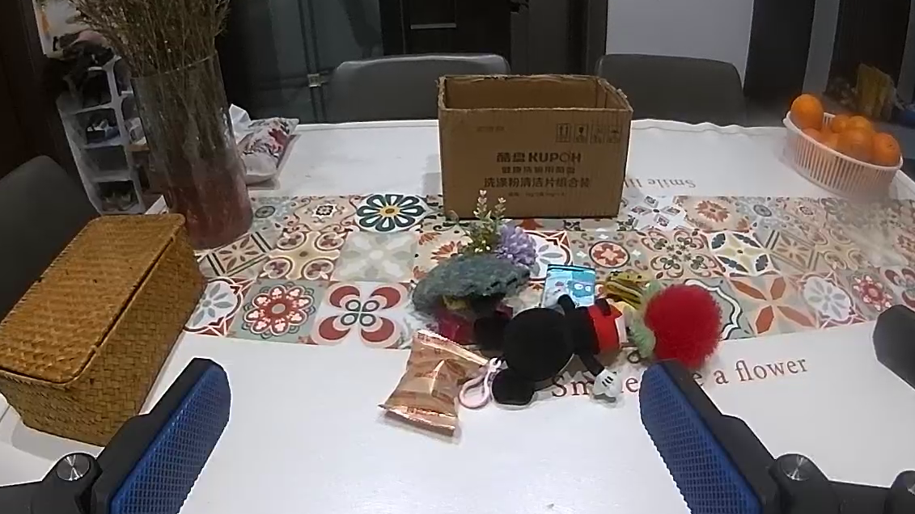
Operator: If you cut the photo in half but wanted to keep the fluffy red pompom, which half would you throw away, right or left?
(a) right (b) left
Robot: b
Operator: Would nudging the camera leftward bring the fluffy red pompom closer to the middle of the view?
(a) no (b) yes
Robot: a
